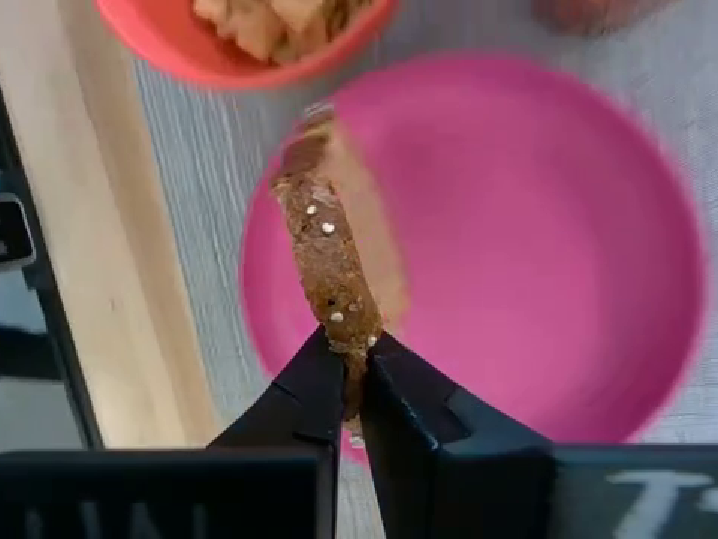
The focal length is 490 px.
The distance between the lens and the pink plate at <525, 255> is 232 mm.
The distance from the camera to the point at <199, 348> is 294 mm.
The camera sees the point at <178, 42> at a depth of 210 mm.
